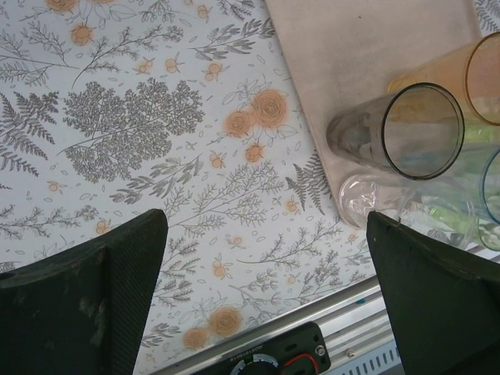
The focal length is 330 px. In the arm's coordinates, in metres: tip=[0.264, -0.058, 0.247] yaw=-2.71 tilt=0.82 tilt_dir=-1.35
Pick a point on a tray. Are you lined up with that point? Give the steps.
Tray: pixel (351, 32)
Spot straight below the gripper: (222, 177)
Offset right in the picture ≈ 0.160 m
Offset up in the picture ≈ 0.177 m
Picture right, in the arm's axes = (cos(yaw), sin(yaw)) = (cos(-2.71), sin(-2.71)) = (-0.908, -0.418)
Picture up, in the arm's axes = (-sin(yaw), cos(yaw)) = (0.418, -0.908)
Move = offset right * picture right + offset up * picture up = 0.160 * (-0.908, -0.418) + 0.177 * (0.418, -0.908) = (-0.071, -0.228) m
Target = tip + move = (0.264, -0.058) + (-0.071, -0.228) = (0.193, -0.286) m
Distance to move = sqrt((-0.071)^2 + (-0.228)^2) = 0.239 m
Lined up (within 0.02 m)? 0.239 >= 0.02, so no
